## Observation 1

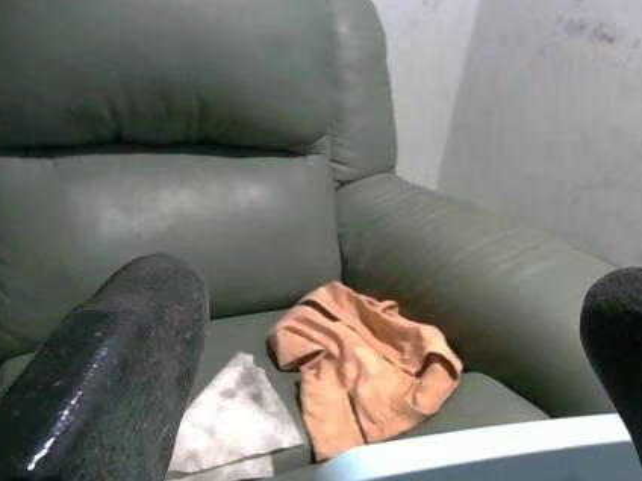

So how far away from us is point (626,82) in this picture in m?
1.104 m
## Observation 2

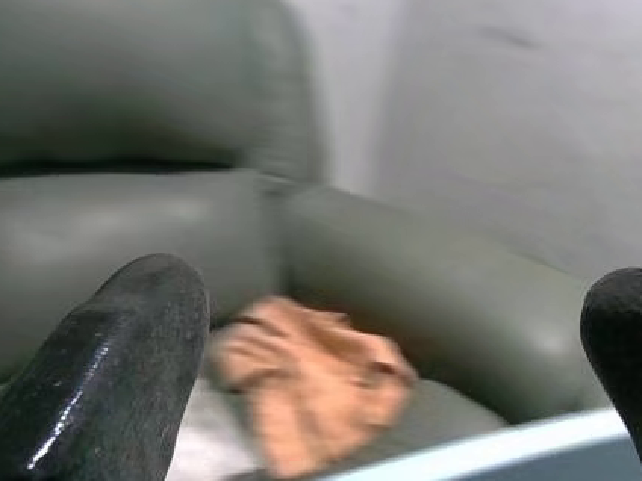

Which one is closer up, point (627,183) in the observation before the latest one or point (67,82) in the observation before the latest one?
Point (67,82) in the observation before the latest one
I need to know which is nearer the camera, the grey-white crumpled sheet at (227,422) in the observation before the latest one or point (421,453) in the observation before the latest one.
Point (421,453) in the observation before the latest one
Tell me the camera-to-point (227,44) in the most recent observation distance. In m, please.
0.910 m
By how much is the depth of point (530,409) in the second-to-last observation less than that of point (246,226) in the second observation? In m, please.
0.227 m
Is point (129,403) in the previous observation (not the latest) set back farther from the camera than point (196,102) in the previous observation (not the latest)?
Nope
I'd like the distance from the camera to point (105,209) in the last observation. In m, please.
0.831 m
